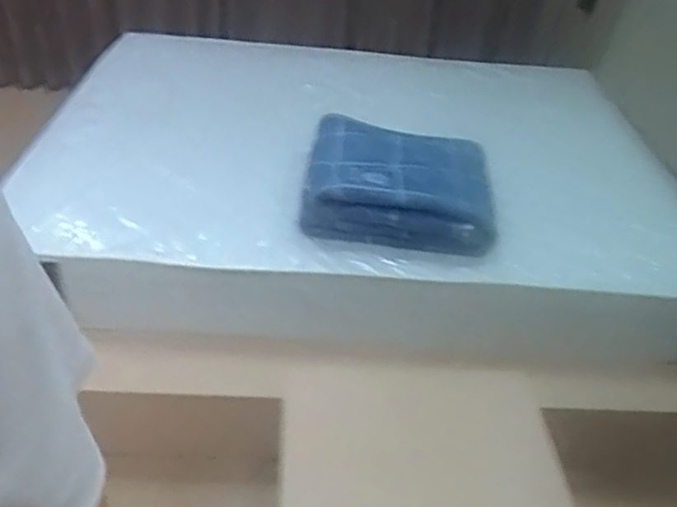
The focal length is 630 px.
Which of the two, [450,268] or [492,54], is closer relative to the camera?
[450,268]

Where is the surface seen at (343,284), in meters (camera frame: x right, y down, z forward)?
(0.011, 0.076, 1.561)

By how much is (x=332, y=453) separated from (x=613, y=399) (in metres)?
0.76

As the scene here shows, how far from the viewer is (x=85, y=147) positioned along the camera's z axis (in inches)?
82.41

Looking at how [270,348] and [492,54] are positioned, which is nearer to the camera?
[270,348]

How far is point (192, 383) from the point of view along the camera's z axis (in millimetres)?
1545

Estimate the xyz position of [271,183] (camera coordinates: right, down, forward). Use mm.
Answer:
(-193, -200, 1818)

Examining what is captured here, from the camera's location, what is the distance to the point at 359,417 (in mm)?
1484

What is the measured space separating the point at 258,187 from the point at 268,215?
0.16m

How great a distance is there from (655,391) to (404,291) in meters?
0.75

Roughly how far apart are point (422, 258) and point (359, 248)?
158mm

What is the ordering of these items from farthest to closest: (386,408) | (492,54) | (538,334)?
(492,54) → (538,334) → (386,408)

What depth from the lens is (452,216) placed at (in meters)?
1.55

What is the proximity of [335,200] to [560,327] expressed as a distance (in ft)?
2.18

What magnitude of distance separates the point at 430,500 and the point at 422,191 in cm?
71.3

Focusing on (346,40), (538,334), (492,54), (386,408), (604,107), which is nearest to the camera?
(386,408)

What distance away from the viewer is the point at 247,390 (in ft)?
5.02

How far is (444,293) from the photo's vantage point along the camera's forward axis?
160.2 centimetres

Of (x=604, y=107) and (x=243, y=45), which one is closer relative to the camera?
(x=604, y=107)

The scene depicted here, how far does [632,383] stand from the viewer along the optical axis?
5.666 feet

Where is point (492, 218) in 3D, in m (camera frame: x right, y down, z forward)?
(0.382, -0.087, 1.577)

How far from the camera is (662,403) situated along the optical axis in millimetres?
1640

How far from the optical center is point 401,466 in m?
1.44
